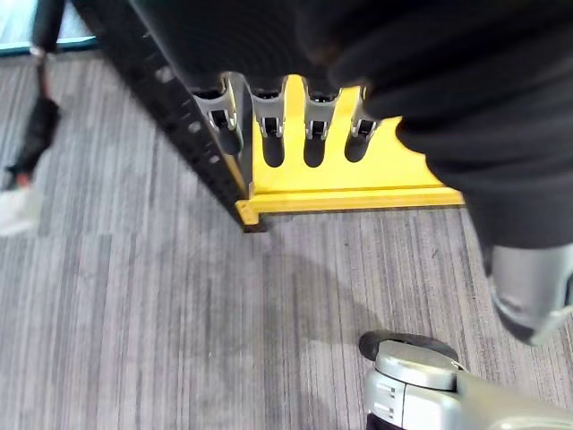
1. So how far away from us is pixel (153, 392) in this picture (mm)?
543mm
2. Can you tell how far pixel (481, 353) is from the camera (mm)?
546mm
3. What's the depth of pixel (185, 248) in this frame (mm)?
601mm
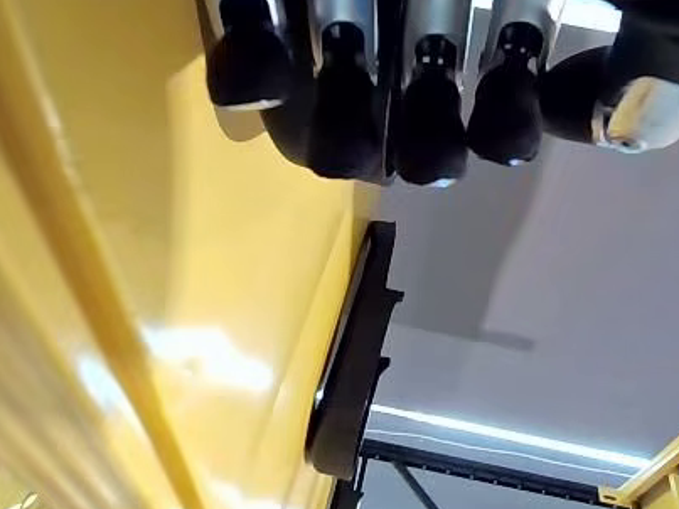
4. So how far away from us is pixel (73, 417) in this picture (mm)?
158mm
5. Can you tell how far pixel (300, 58) is from the camera (mm)?
107mm
6. What's the depth of pixel (78, 467) in this frame (mm)?
176mm
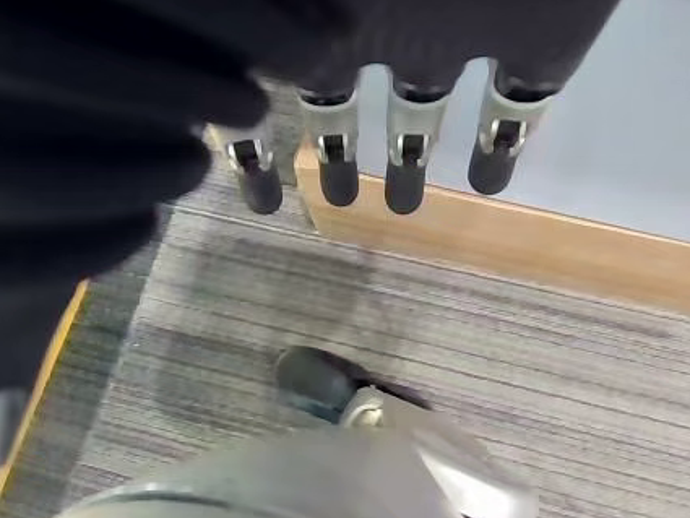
7. So how far away from us is pixel (505, 343) in this picture (mm)?
542mm
8. Can you tell how far pixel (601, 93) is from the camera (mm)?
254mm
9. What's the depth of pixel (580, 384) in this frame (mm)?
533mm
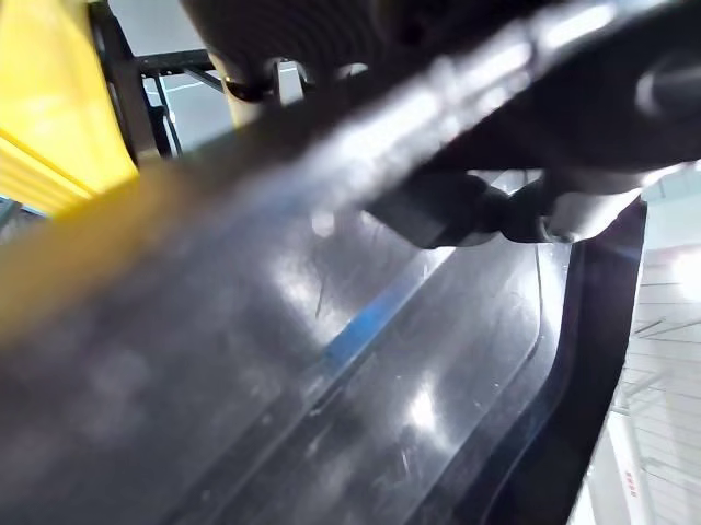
10. So how far away from us is pixel (102, 440) in this picture (mm)?
78mm
11. Can you tell how far pixel (61, 406) is from the camera (mm)?
67mm
12. What's the depth of pixel (176, 408) in this frame (mm)?
85mm
